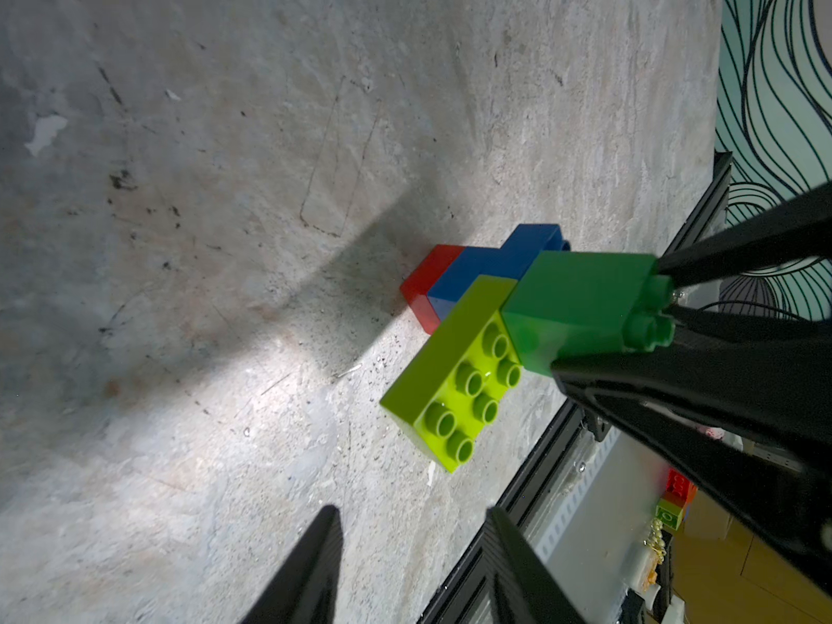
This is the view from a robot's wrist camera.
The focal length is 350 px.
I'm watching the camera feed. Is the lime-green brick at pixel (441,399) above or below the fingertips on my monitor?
above
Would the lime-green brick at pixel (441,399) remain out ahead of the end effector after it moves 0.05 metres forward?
nope
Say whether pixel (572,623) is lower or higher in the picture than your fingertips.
lower
